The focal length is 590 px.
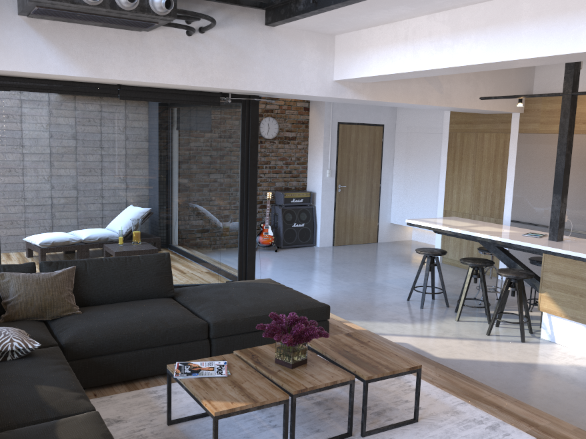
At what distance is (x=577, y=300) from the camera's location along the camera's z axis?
17.0ft

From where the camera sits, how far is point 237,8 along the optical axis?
5.43m

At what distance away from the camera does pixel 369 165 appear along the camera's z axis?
34.1 feet

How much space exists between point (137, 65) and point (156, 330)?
2.37 meters

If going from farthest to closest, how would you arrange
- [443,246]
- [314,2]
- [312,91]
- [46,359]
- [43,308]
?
[443,246] > [312,91] > [314,2] > [43,308] > [46,359]

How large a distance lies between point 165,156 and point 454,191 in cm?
455

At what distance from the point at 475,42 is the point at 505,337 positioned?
281 cm

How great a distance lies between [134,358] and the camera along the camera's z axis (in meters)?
3.81

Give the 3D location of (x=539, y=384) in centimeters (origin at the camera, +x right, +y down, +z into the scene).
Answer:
(191, 128, 453)

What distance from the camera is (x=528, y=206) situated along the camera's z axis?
25.1 feet

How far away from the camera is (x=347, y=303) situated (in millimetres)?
6646

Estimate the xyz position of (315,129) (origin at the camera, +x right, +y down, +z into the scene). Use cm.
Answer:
(39, -153, 1004)

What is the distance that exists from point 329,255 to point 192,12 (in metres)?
5.34

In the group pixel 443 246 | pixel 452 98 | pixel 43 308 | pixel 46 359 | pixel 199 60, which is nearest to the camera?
pixel 46 359

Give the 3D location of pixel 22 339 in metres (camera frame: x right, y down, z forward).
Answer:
(-1.48, 0.66, 3.24)

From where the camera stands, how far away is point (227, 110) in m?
6.18

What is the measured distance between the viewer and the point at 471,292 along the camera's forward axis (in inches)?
289

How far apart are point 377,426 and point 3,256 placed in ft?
13.9

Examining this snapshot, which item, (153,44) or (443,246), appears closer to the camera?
(153,44)

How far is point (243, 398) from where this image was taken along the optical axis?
2.86m

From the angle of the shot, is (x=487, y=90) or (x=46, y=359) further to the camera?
(x=487, y=90)

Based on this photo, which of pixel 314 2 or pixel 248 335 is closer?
pixel 248 335

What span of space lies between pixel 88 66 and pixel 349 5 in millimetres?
2154
